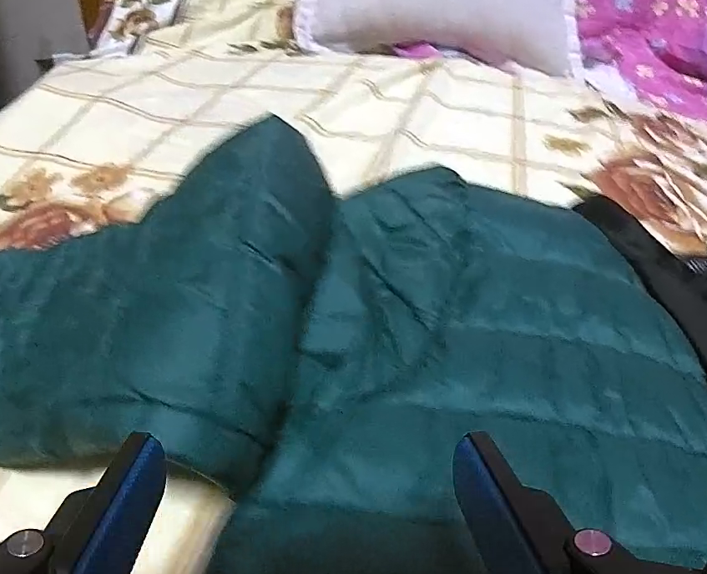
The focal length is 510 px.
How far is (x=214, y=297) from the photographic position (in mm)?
160

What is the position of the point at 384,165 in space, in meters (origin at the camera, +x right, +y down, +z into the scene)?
(0.024, -0.091, 0.379)

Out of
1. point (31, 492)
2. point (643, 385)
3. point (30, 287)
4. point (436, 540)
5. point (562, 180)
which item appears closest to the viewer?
point (436, 540)

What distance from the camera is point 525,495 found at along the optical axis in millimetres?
88

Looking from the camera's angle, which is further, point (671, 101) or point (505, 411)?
point (671, 101)

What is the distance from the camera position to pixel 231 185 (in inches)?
7.72

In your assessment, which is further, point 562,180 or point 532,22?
point 532,22

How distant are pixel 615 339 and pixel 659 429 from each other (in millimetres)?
52

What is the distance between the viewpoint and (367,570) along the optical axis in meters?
0.15

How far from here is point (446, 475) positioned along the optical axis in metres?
0.17

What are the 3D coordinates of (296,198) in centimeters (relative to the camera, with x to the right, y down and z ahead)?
(-2.2, -3.5, 19.9)

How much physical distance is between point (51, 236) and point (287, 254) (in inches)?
9.55

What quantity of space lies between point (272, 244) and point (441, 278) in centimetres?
10.7

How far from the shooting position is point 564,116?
0.48 m

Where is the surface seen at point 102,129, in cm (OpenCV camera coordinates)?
(-23.6, -15.3, 43.1)

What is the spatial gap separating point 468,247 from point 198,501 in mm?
183

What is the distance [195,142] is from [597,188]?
1.117ft

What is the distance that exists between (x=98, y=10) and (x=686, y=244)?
1.30 m

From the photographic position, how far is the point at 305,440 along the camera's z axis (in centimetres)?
18.3

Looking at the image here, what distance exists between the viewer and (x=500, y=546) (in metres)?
0.09

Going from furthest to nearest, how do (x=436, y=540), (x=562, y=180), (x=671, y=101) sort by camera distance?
(x=671, y=101) > (x=562, y=180) > (x=436, y=540)

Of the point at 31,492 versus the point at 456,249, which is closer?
the point at 31,492

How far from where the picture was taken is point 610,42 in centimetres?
74.4
